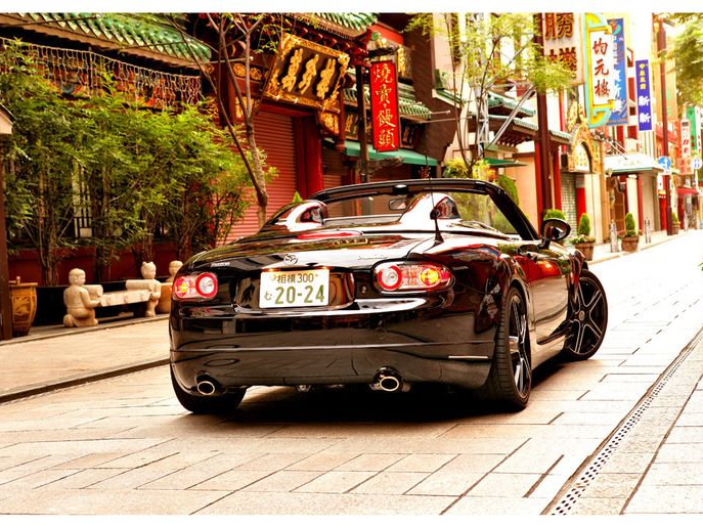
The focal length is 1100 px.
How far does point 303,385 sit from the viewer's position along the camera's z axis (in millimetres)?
5669

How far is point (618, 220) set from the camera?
61.0 meters

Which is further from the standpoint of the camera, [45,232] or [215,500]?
[45,232]

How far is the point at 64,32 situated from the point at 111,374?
837cm

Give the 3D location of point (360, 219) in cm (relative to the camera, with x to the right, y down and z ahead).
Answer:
(6, -27, 682)

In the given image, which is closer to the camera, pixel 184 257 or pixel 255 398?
pixel 255 398

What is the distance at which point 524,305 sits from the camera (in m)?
6.37

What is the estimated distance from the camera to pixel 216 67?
71.9 feet

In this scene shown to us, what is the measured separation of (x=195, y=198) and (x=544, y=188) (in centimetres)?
1339

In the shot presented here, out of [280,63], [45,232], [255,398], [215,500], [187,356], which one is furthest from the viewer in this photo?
[280,63]

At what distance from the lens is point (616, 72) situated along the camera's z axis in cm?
4788

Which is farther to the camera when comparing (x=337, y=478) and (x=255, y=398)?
(x=255, y=398)

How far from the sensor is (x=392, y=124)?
26823 millimetres

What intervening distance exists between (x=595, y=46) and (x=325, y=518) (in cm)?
4167

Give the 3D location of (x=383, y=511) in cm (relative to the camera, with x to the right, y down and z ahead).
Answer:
(11, 89, 397)

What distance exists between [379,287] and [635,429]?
1447mm

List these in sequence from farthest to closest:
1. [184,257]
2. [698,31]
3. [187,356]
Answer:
[698,31] > [184,257] > [187,356]

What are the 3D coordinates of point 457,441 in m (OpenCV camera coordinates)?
(0.51, 0.86, 5.32)

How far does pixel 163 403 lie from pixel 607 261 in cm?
2492

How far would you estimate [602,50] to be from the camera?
142ft

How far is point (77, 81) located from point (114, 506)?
13.5m

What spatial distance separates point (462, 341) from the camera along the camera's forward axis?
560cm

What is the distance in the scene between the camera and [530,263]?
681 centimetres
